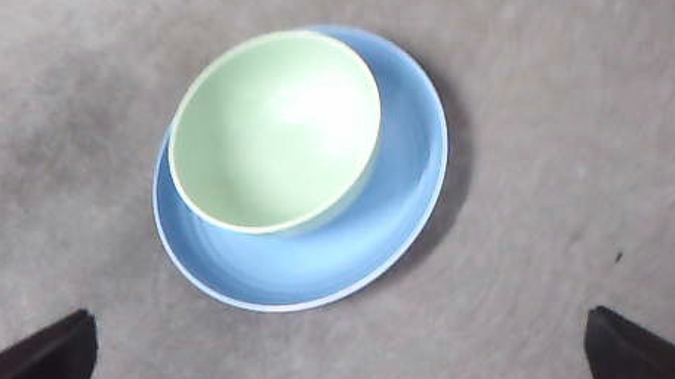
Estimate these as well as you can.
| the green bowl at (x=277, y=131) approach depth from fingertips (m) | 0.325 |
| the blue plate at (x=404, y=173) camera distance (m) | 0.420 |
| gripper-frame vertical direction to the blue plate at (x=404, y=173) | down |
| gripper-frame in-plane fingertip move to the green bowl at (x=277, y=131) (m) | left: 0.043, down: 0.067 |
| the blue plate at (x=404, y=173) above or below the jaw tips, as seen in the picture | above |
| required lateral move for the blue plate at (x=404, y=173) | right |
